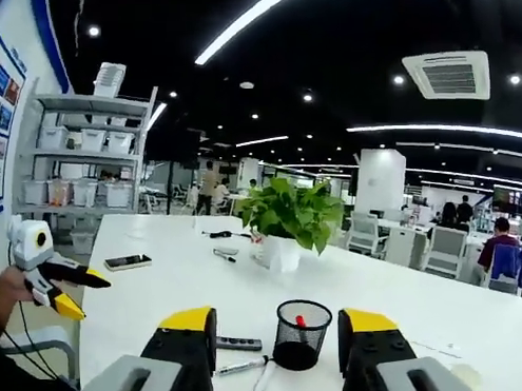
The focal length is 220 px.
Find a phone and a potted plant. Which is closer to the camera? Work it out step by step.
Phone: pixel (132, 261), depth ≈ 60.5 cm
Potted plant: pixel (291, 216), depth ≈ 70.9 cm
Compare the depths: 60.5 < 70.9
Closer to the camera: phone
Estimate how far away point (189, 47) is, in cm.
221.9
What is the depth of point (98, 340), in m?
0.246
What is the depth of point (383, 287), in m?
0.689
